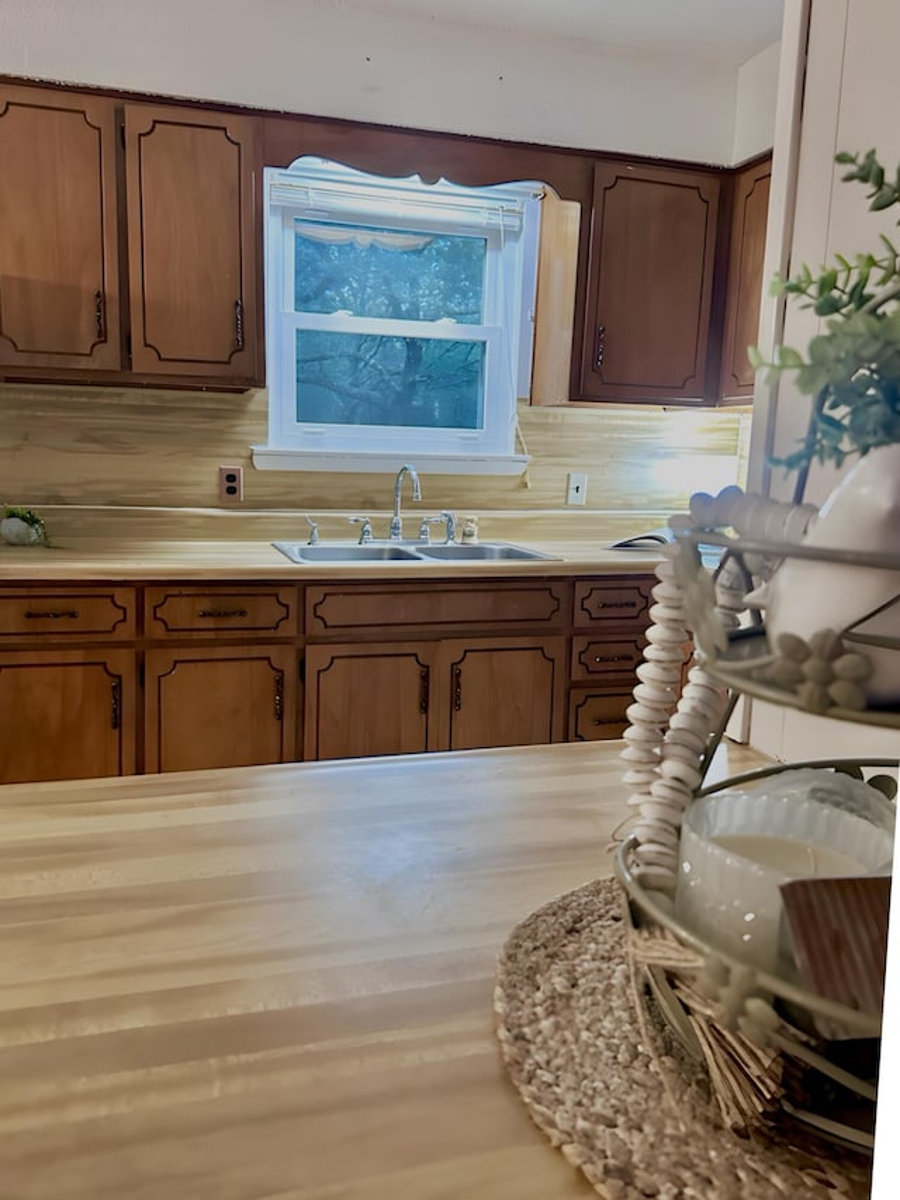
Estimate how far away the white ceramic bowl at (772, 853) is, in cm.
55.7
